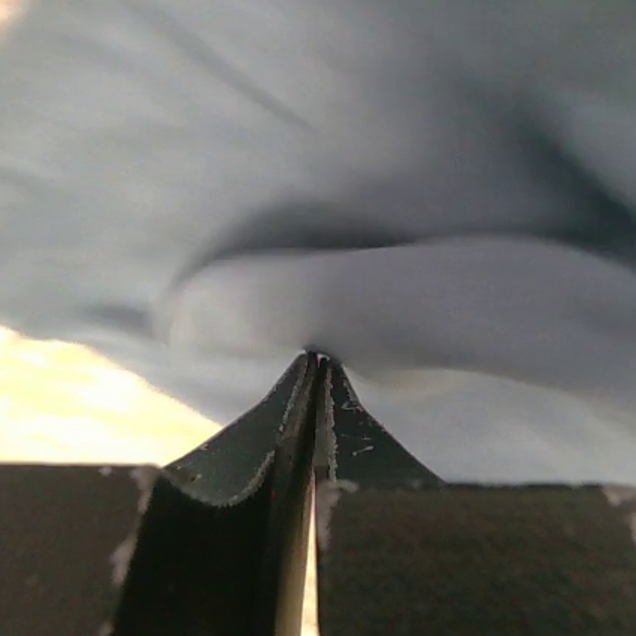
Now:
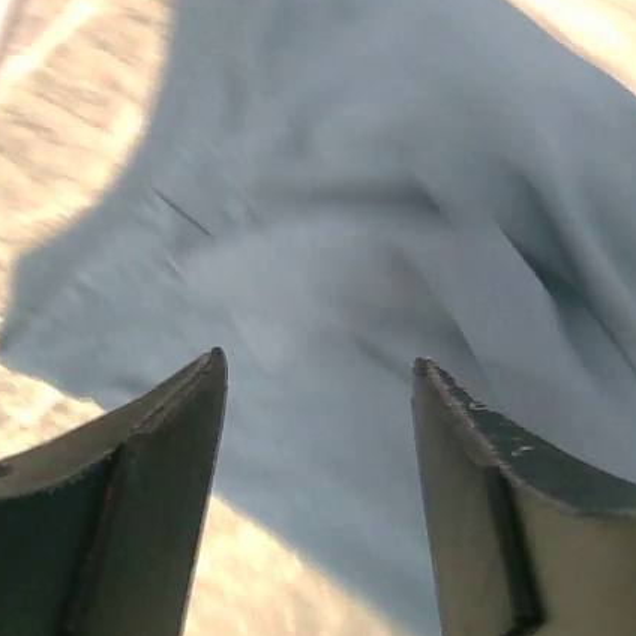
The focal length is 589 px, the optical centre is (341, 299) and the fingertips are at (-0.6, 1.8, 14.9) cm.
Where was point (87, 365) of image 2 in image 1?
[44, 293]
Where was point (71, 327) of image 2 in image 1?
[4, 240]
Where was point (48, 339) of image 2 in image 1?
out of view
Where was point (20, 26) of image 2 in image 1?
out of view
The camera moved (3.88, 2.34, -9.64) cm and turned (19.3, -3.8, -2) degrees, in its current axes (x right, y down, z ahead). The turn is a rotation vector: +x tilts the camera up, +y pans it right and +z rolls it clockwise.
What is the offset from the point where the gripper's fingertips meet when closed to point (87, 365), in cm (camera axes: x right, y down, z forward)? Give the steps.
In image 1: (44, 293)
Lens distortion: small
Corrected for the turn = (44, 293) rotated by (-19.3, 3.8, 2) degrees = (75, 485)
Parallax in y = 485 − 365 = 120 px
Pixels from centre = 485 − 299 = 186 px
Depth = (focal length × move down − pixels from centre × move ahead) / parallax = (589 × 2.34 − 186 × (-9.64)) / 120 = (1378.26 − (-1793.04)) / 120 = 3171.3 / 120 = 26.4 cm
Right of the camera = (x − centre x) × depth / focal length = (87 − 341) × 26.4 / 589 = -11.4 cm
Down from the camera = (y − centre y) × depth / focal length = (365 − 299) × 26.4 / 589 = 3.0 cm
From the fingertips = (right, down, depth) − fingertips = (-11.4, 3.0, 26.4) − (-0.6, 1.8, 14.9) = (-10.8, 1.2, 11.5) cm
If I closed now, would that point be between the fingertips? no
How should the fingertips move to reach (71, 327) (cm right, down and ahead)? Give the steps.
In image 1: (4, 240)
Lens distortion: small
Corrected for the turn = (4, 240) rotated by (-19.3, 3.8, 2) degrees = (47, 429)
Parallax in y = 429 − 327 = 102 px
Pixels from centre = 429 − 299 = 130 px
Depth = (focal length × move down − pixels from centre × move ahead) / parallax = (589 × 2.34 − 130 × (-9.64)) / 102 = (1378.26 − (-1253.2)) / 102 = 2631.46 / 102 = 25.8 cm
Right of the camera = (x − centre x) × depth / focal length = (71 − 341) × 25.8 / 589 = -11.8 cm
Down from the camera = (y − centre y) × depth / focal length = (327 − 299) × 25.8 / 589 = 1.2 cm
From the fingertips = (right, down, depth) − fingertips = (-11.8, 1.2, 25.8) − (-0.6, 1.8, 14.9) = (-11.2, -0.6, 10.9) cm
If I closed now, would that point be between the fingertips? no
